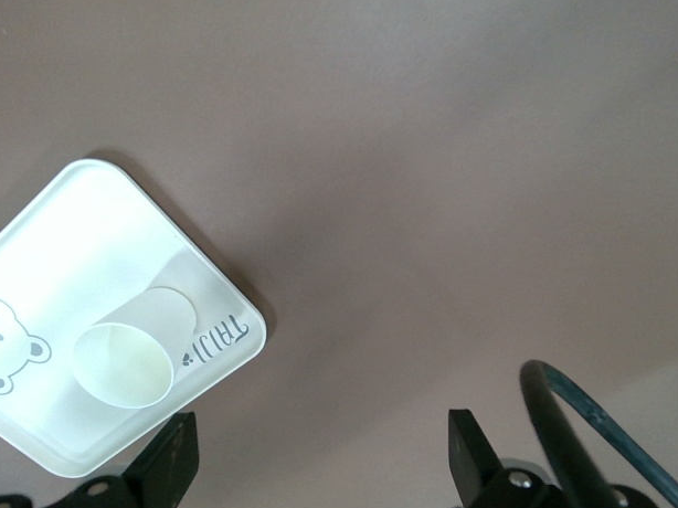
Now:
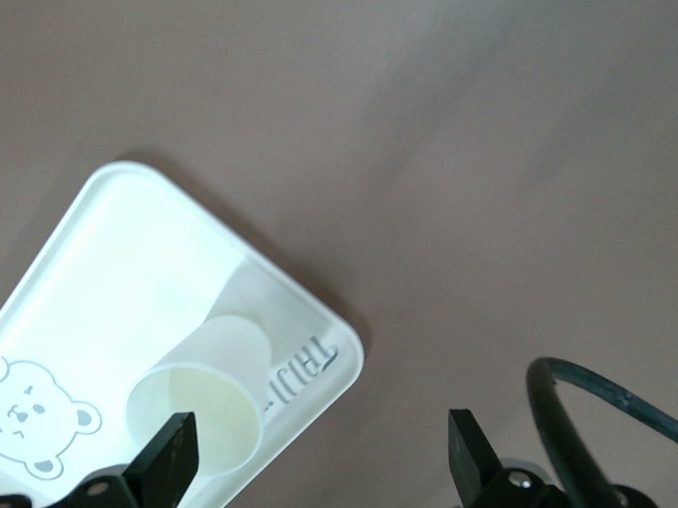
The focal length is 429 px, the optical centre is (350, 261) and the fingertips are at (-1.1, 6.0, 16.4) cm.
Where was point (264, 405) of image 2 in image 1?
[183, 362]
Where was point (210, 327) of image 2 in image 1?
[148, 296]
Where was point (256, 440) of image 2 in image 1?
[167, 387]
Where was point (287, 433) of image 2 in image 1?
[200, 385]
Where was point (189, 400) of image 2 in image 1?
[124, 350]
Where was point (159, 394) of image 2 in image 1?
[100, 343]
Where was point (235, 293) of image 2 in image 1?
[173, 272]
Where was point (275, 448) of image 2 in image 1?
[189, 396]
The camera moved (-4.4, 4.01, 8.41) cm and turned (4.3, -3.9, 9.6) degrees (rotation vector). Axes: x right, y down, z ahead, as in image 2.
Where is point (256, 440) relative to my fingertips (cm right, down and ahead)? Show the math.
Same point in image 1: (167, 387)
Lens distortion: small
With the camera's turn undone = (167, 387) rotated by (-4.3, 3.9, -9.6) degrees = (222, 446)
Parallax in x = 222 − 256 = -34 px
Pixels from centre = 222 − 350 = -128 px
Depth = (focal length × move right − pixels from centre × move ahead) / parallax = (429 × (-4.4) − (-128) × 8.41) / (-34) = (-1887.6 − (-1076.48)) / (-34) = -811.12 / (-34) = 23.9 cm
Right of the camera = (x − centre x) × depth / focal length = (256 − 350) × 23.9 / 429 = -5.2 cm
Down from the camera = (y − centre y) × depth / focal length = (440 − 261) × 23.9 / 429 = 10.0 cm
Offset = (right, down, depth) − fingertips = (-5.2, 10.0, 23.9) − (-1.1, 6.0, 16.4) = (-4.1, 4.0, 7.5) cm
Between the fingers? no
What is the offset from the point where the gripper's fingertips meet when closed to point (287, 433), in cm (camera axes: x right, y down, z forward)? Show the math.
Same point in image 1: (200, 385)
Lens distortion: small
With the camera's turn undone = (200, 385) rotated by (-4.3, 3.9, -9.6) degrees = (254, 439)
Parallax in x = 254 − 287 = -33 px
Pixels from centre = 254 − 350 = -96 px
Depth = (focal length × move right − pixels from centre × move ahead) / parallax = (429 × (-4.4) − (-96) × 8.41) / (-33) = (-1887.6 − (-807.36)) / (-33) = -1080.24 / (-33) = 32.7 cm
Right of the camera = (x − centre x) × depth / focal length = (287 − 350) × 32.7 / 429 = -4.8 cm
Down from the camera = (y − centre y) × depth / focal length = (433 − 261) × 32.7 / 429 = 13.1 cm
Offset = (right, down, depth) − fingertips = (-4.8, 13.1, 32.7) − (-1.1, 6.0, 16.4) = (-3.7, 7.1, 16.3) cm
Between the fingers? no
